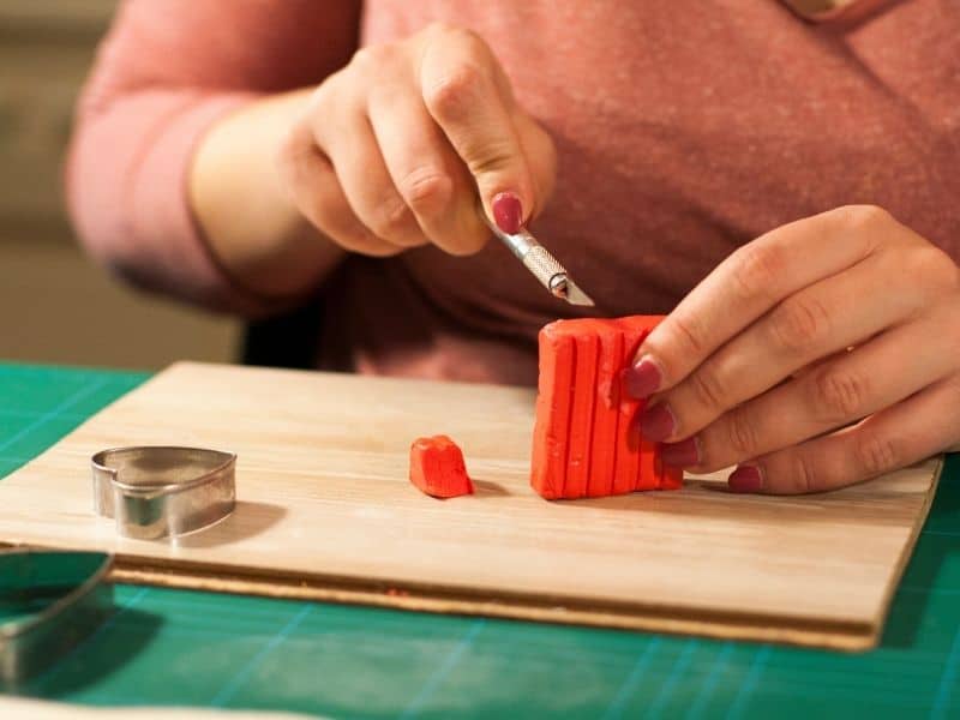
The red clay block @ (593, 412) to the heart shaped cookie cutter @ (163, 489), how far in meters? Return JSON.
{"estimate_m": 0.130}
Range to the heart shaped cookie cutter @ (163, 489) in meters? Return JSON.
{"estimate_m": 0.682}
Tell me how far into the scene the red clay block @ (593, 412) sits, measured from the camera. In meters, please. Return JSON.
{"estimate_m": 0.713}
